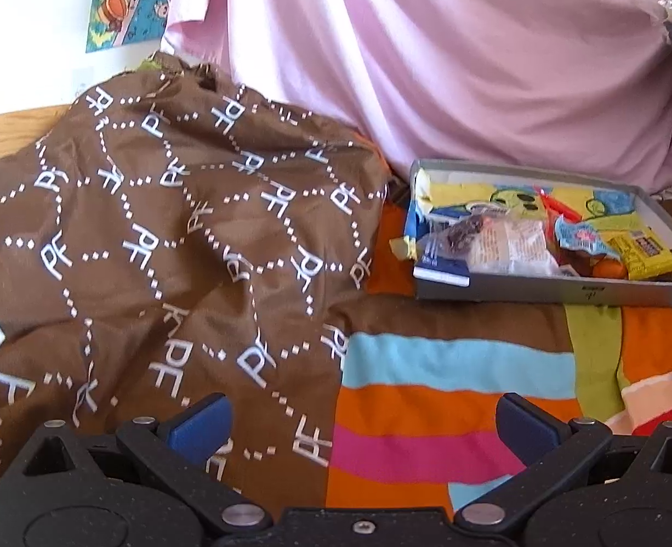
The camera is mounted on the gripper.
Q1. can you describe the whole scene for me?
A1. a brown cloth printed with white letters and dotted lines is bunched up on the left, over a colorful striped cover. on the right there's a grey tray holding a mix of small packets and other bits, with a pink cloth hanging behind it. the gripper's two blue-padded fingers poke in at the bottom.

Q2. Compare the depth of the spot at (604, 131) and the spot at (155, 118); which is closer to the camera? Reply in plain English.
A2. Of the spot at (604, 131) and the spot at (155, 118), the shallower in depth is the spot at (155, 118).

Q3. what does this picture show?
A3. a gripper's view of a striped cover with a brown printed cloth heaped on one side and a grey tray of small packaged items on the other, in front of a pink cloth.

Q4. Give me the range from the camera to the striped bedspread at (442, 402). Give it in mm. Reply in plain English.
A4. The striped bedspread at (442, 402) appears at a camera distance of 271 mm.

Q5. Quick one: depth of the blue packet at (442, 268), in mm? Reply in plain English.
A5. Along the camera's viewing axis, the blue packet at (442, 268) is 325 mm out.

